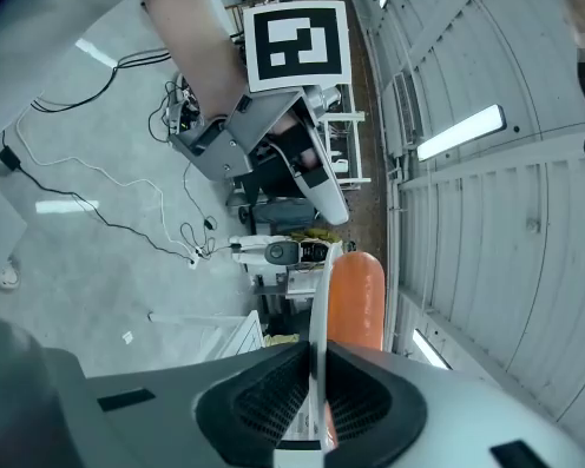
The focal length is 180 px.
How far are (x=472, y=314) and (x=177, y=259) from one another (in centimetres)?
306.7

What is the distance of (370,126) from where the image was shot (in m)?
2.922

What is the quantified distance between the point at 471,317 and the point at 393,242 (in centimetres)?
166.9

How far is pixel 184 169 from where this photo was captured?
5.235 feet

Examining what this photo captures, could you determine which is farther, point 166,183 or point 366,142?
point 366,142

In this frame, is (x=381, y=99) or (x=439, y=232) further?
(x=381, y=99)

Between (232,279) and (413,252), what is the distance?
298.9 centimetres

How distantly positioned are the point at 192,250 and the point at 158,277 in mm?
490

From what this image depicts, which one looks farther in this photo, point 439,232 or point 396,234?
point 396,234

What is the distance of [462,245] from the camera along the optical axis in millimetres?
1543

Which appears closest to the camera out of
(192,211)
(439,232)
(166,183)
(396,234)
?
(166,183)

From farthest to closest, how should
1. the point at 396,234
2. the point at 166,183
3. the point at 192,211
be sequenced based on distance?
the point at 396,234, the point at 192,211, the point at 166,183

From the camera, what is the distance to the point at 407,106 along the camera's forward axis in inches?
81.07

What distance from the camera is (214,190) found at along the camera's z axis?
214.2 centimetres

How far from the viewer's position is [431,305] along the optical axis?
2.105 meters

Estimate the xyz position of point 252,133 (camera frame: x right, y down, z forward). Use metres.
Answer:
(-0.034, -0.084, 0.142)

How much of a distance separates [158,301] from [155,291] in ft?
0.252

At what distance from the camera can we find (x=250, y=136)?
5.66 inches

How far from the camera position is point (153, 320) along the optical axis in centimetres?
96.0

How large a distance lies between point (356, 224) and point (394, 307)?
166.9 cm

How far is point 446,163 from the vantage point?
5.663ft

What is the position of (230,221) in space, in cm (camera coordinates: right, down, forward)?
(-88.8, -19.3, 253.9)

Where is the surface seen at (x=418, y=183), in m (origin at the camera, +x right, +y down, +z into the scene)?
(1.838, -0.804, 2.256)
